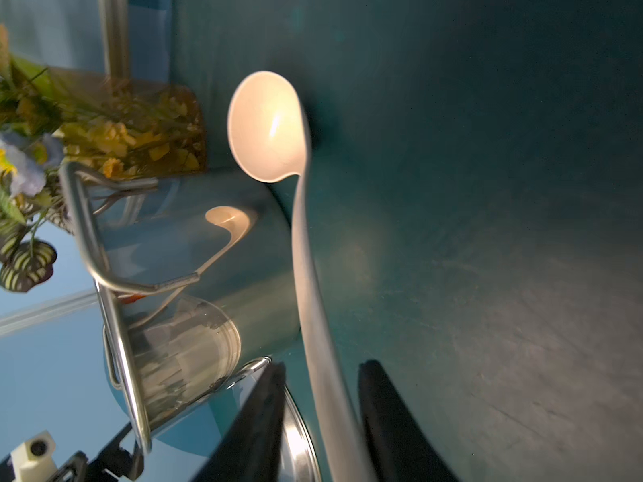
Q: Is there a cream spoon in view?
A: yes
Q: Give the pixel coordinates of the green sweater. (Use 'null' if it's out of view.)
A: null
